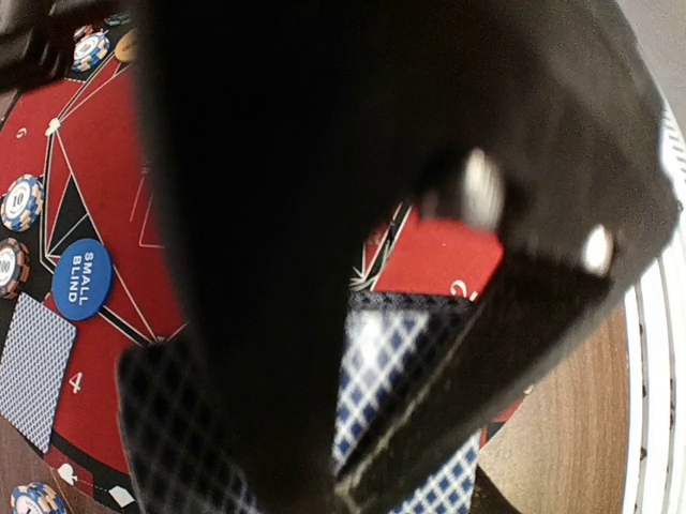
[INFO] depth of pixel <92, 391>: 16 centimetres
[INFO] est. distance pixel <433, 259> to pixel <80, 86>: 30 centimetres
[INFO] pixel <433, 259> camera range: 18 centimetres
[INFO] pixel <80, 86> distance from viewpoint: 21 centimetres
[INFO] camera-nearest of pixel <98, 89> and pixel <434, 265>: Pixel <434, 265>
